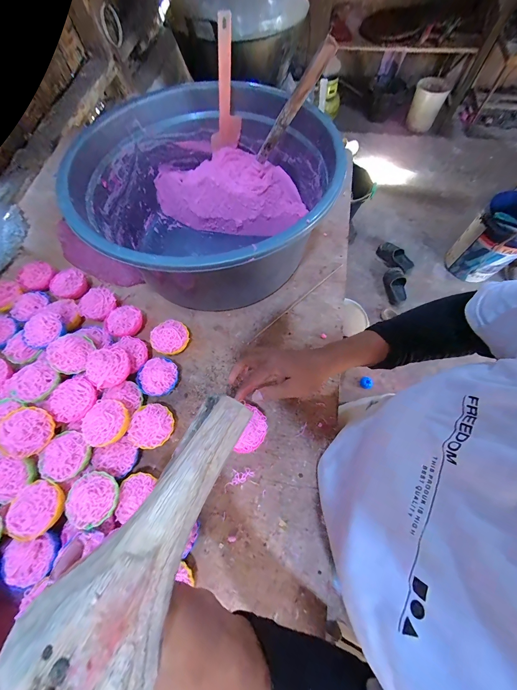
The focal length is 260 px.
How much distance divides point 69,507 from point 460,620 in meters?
0.39

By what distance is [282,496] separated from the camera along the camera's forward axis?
0.36 m

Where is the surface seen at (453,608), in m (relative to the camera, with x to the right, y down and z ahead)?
(0.124, 0.168, 0.167)

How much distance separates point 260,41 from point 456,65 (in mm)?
1588

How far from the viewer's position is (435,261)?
4.804 ft

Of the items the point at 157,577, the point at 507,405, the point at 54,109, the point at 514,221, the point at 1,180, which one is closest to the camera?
the point at 157,577

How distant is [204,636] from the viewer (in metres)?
0.17

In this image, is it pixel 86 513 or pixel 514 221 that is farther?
pixel 514 221

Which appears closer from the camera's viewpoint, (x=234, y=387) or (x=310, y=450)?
(x=310, y=450)

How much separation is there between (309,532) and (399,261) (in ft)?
5.13

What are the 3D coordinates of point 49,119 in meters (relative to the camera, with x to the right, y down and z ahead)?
(-0.571, -0.616, 0.714)

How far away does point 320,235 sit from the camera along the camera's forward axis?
530mm

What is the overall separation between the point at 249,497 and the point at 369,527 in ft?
0.60

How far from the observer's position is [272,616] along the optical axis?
1.023ft

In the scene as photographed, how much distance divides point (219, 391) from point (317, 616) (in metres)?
0.30

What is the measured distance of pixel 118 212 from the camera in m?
0.46

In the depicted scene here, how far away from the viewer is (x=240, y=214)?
19.48 inches

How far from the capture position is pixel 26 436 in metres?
0.33

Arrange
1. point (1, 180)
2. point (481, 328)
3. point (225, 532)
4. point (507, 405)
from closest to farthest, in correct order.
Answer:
1. point (507, 405)
2. point (481, 328)
3. point (225, 532)
4. point (1, 180)

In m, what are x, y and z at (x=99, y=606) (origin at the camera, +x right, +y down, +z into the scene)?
(-0.073, 0.120, 0.120)

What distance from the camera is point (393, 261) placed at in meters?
1.55

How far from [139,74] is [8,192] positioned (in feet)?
2.44
